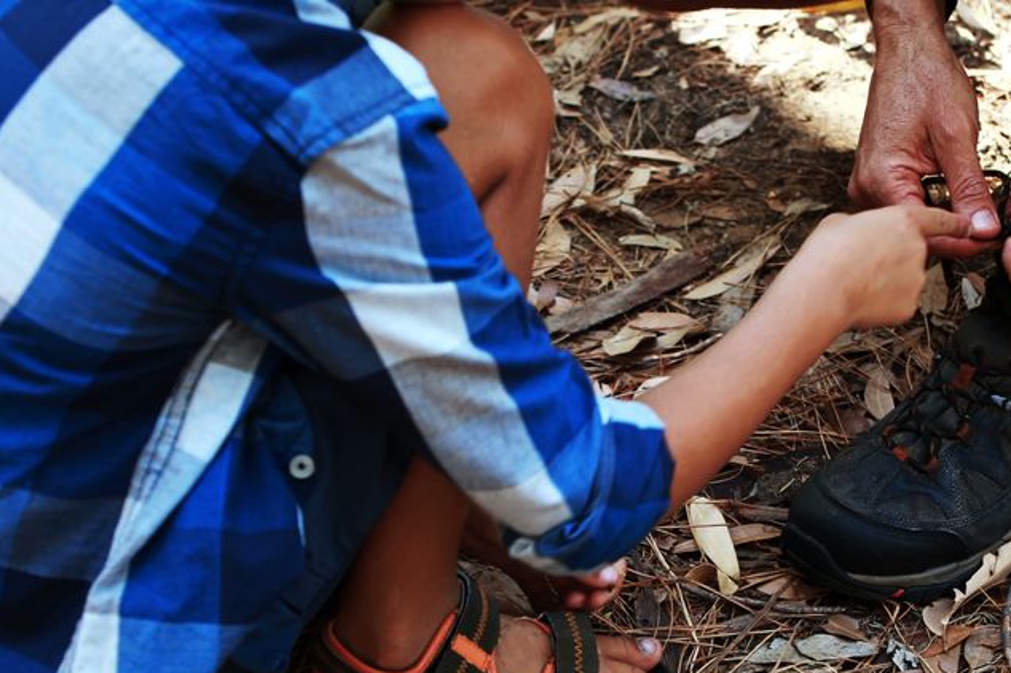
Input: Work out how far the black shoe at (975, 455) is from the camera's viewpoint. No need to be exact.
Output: The depth of the black shoe at (975, 455) is 104 cm.
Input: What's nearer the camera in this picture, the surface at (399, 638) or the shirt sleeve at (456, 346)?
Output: Depth-wise, of the surface at (399, 638) and the shirt sleeve at (456, 346), the nearer is the shirt sleeve at (456, 346).
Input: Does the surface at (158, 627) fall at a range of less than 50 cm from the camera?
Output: no
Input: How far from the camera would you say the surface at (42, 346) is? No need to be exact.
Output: The surface at (42, 346) lies at roughly 71 cm from the camera.
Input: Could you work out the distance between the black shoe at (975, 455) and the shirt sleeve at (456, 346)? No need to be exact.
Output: In the real scene, the black shoe at (975, 455) and the shirt sleeve at (456, 346) are separated by 44 cm, point to point.
